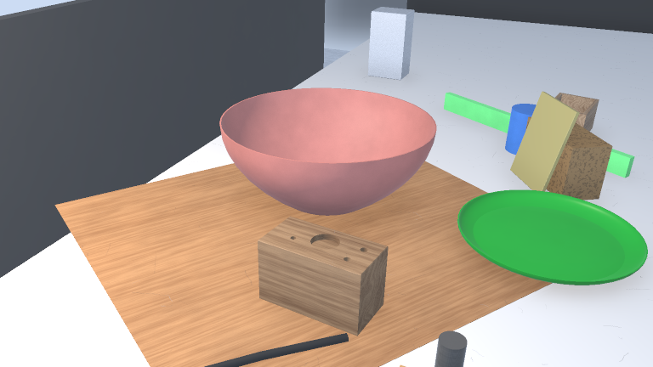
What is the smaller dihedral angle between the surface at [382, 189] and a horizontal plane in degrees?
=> 58
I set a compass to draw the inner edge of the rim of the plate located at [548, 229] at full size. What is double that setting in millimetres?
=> 165
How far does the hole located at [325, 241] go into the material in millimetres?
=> 5
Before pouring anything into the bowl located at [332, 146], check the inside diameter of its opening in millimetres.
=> 213
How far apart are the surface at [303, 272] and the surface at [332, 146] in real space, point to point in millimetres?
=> 282
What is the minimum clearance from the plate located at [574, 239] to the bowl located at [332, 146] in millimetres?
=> 57
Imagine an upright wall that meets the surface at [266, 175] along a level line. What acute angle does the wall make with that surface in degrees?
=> 20
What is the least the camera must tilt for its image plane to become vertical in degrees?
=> 26
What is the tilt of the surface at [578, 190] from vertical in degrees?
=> 0
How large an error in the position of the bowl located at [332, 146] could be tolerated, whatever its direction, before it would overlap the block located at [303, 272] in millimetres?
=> 46
